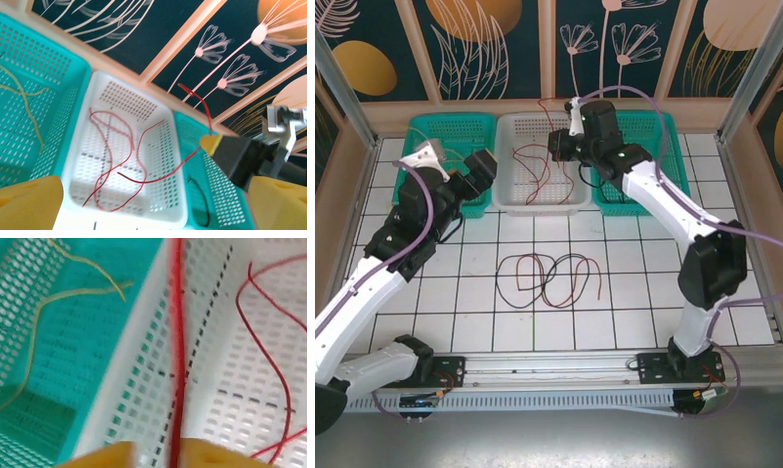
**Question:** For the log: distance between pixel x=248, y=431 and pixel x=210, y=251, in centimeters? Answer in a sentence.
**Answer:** Measured in 3D, the distance from pixel x=248, y=431 to pixel x=210, y=251 is 17.0 centimeters.

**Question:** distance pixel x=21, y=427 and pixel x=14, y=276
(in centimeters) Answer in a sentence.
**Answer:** Measured point to point, pixel x=21, y=427 and pixel x=14, y=276 are 19.4 centimeters apart.

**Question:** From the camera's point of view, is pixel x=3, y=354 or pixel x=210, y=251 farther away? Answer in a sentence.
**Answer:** Between pixel x=210, y=251 and pixel x=3, y=354, the more distant from the lens is pixel x=3, y=354.

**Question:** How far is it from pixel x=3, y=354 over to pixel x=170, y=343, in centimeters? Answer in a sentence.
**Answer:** The distance from pixel x=3, y=354 to pixel x=170, y=343 is 26.7 centimeters.

